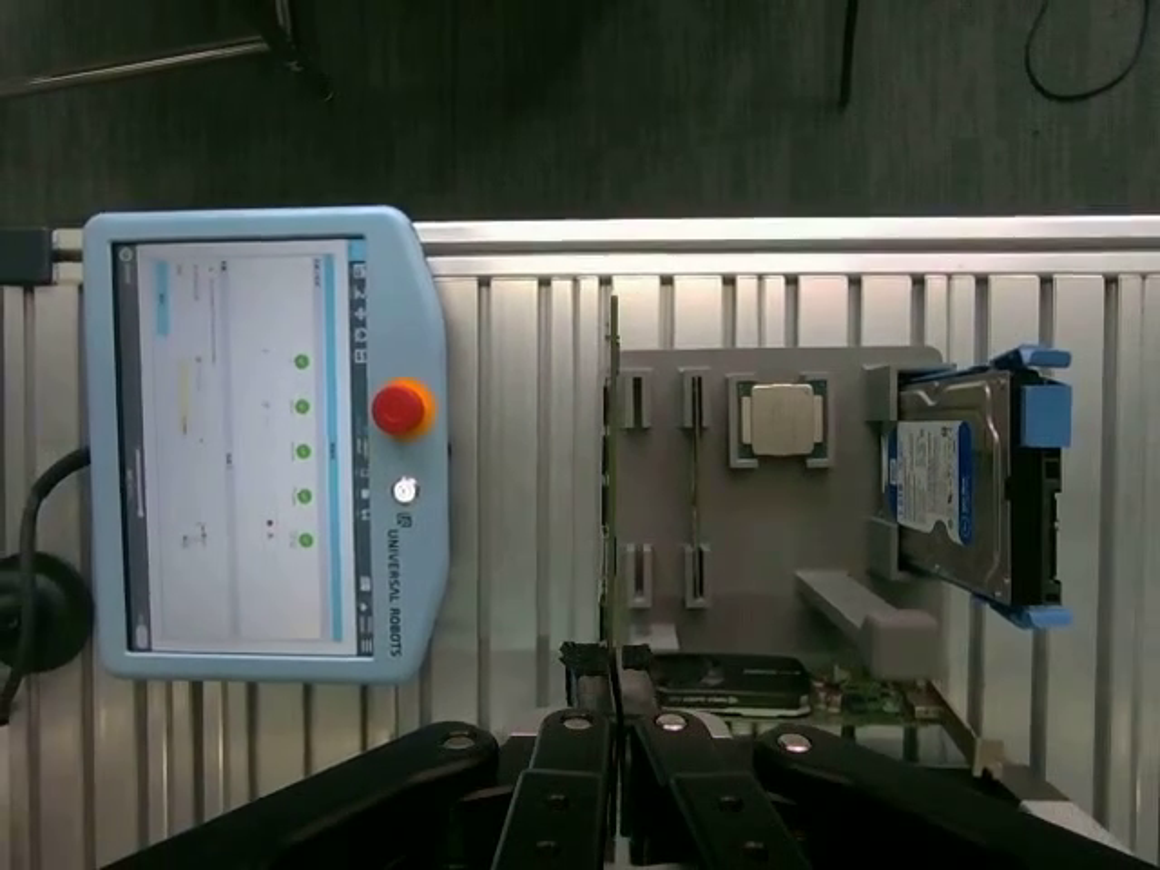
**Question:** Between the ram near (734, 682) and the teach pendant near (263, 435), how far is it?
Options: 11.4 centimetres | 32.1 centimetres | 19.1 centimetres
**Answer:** 32.1 centimetres

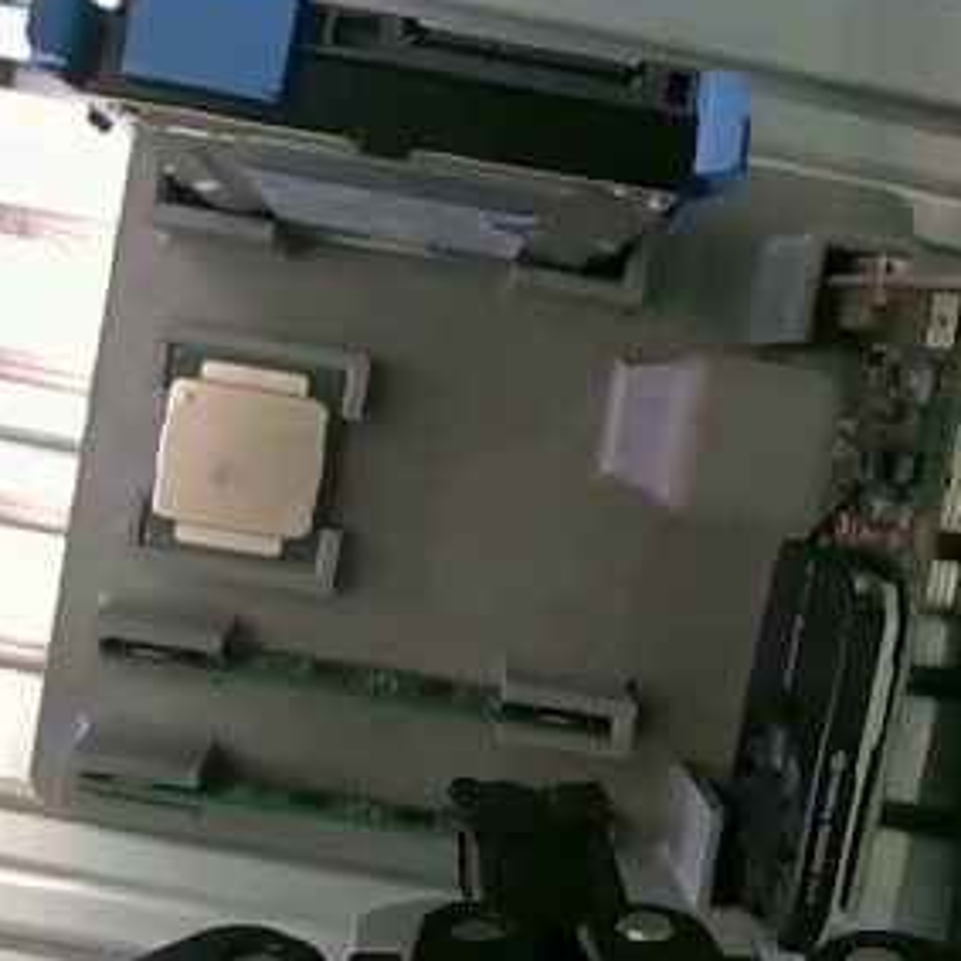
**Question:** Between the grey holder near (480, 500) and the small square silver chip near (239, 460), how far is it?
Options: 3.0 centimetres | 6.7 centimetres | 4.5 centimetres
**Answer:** 6.7 centimetres

